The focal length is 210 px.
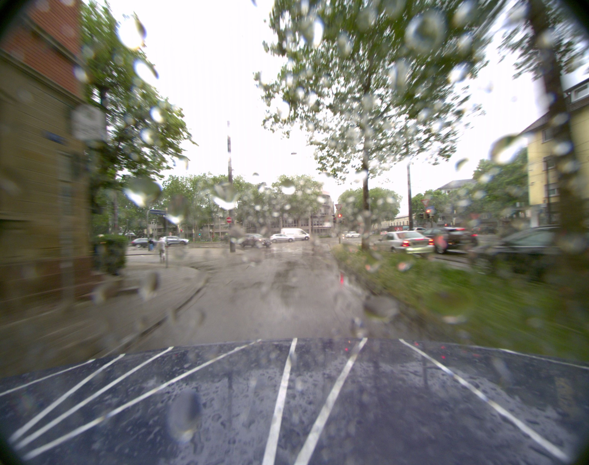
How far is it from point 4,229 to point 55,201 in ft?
3.41

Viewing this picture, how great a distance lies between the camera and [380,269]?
20.7ft

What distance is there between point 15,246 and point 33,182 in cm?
126

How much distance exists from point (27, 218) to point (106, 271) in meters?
4.18

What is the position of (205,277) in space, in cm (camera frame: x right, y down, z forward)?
(-392, 184, 896)

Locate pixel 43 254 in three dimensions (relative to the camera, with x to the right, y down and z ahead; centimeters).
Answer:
(-494, 38, 404)

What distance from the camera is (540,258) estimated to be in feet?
8.41

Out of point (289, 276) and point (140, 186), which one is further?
point (140, 186)

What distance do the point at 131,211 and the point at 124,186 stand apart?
64263 millimetres

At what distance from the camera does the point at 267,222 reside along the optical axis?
75.1 meters

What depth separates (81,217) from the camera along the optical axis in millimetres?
4794

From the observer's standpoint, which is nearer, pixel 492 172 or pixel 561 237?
pixel 561 237

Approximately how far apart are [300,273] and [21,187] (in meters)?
7.43

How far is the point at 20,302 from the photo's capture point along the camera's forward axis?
3.63 m

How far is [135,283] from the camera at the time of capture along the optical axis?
297 inches

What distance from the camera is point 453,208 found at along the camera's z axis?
62953 mm

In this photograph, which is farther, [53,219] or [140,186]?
[140,186]

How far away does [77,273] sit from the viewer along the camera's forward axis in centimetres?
460

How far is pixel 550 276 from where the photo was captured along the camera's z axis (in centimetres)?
252

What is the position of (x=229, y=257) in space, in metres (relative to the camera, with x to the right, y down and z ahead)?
(-4.93, 1.72, 15.48)

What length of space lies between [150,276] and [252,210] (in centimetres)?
5839

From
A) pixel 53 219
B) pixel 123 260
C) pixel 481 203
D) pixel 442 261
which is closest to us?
pixel 53 219

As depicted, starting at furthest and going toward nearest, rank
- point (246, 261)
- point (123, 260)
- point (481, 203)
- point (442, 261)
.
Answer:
point (481, 203) → point (246, 261) → point (442, 261) → point (123, 260)
